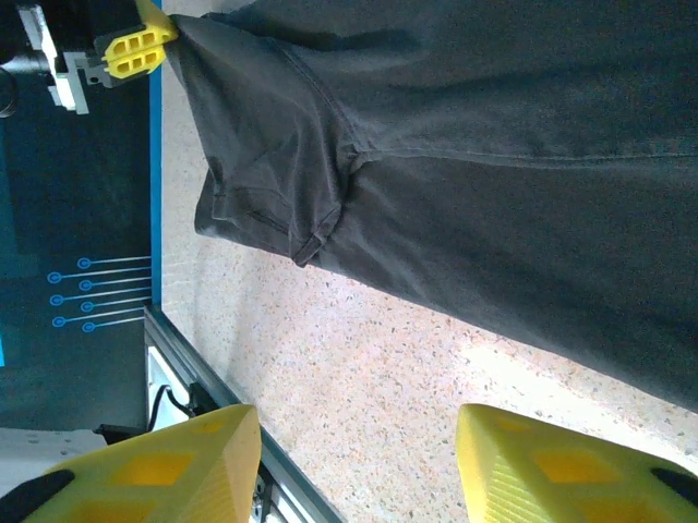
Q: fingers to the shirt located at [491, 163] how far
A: 17.1cm
